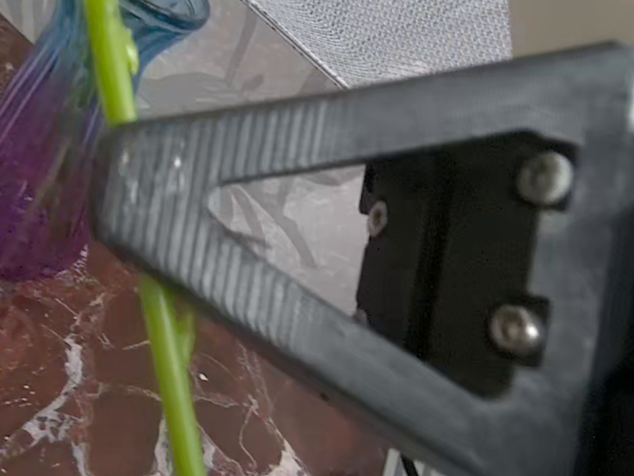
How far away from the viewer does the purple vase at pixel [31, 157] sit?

Around 35.4 cm.

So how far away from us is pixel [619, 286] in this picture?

Around 9.2 cm.

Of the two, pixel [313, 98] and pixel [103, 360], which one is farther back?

Pixel [103, 360].

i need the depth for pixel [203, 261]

Around 7.7 cm.

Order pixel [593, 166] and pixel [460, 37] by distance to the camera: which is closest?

Pixel [593, 166].

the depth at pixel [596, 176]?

Around 9.2 cm.

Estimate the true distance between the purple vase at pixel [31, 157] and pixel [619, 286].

Around 35.2 cm.

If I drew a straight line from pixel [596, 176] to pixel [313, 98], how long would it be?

Around 4.1 cm.

